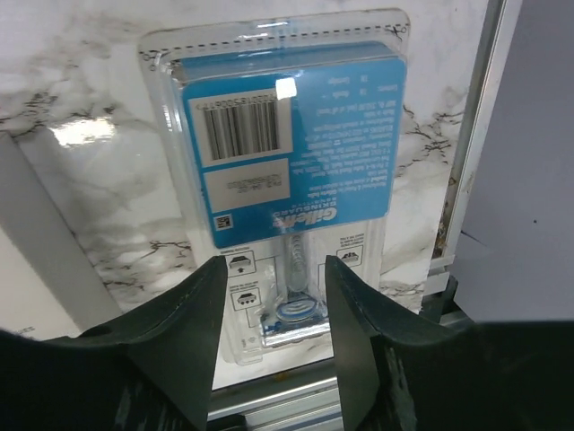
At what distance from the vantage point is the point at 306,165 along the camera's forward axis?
13.8cm

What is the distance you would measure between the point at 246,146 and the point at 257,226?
0.037 m

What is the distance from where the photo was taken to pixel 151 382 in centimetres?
6.5

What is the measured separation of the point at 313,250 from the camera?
19.4 centimetres

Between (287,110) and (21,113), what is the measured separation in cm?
9.4

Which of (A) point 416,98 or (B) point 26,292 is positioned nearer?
(B) point 26,292

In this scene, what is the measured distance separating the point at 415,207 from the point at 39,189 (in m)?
0.181

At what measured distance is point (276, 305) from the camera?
21.0 cm

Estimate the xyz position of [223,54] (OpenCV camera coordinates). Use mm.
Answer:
(-24, -60, 128)

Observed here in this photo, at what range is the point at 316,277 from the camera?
206 millimetres

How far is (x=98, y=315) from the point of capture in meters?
0.160

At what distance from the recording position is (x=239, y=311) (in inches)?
8.24

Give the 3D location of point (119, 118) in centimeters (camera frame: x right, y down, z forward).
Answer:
(-6.4, -3.7, 13.2)

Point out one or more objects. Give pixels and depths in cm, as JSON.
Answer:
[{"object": "blister pack", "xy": [287, 153], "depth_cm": 13.3}, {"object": "metal rail", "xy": [296, 403], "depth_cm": 29.5}]

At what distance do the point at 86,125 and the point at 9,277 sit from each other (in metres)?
0.060

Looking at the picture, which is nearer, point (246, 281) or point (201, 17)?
point (201, 17)

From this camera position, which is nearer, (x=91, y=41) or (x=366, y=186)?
(x=91, y=41)

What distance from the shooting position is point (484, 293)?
27.1cm
